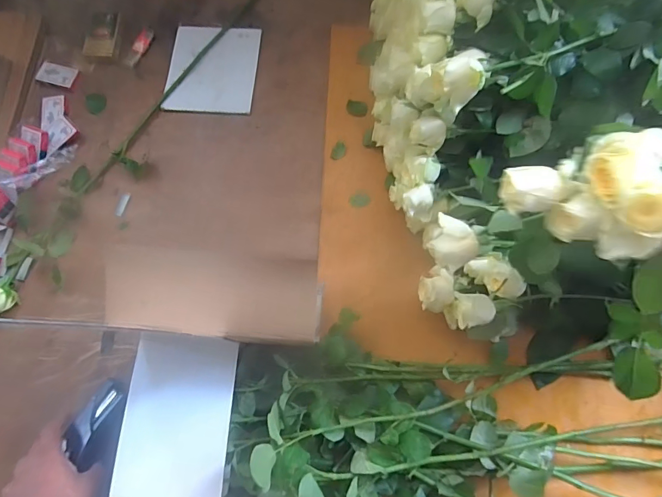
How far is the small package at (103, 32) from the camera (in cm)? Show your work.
Endpoints: (101, 12), (101, 57)
True span: about 8.3 cm
Span in the image = 57 - 12 = 45 px
Focal length: about 400 px
Depth = focal length * true span / span in the image = 400 * 8.3 / 45 = 73.8 cm
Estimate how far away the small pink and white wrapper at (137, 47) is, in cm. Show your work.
Endpoints: (150, 28), (129, 67)
True span: about 8.0 cm
Span in the image = sqrt((150 - 129)^2 + (67 - 28)^2) = 44 px
Depth = focal length * true span / span in the image = 400 * 8.0 / 44 = 72.7 cm
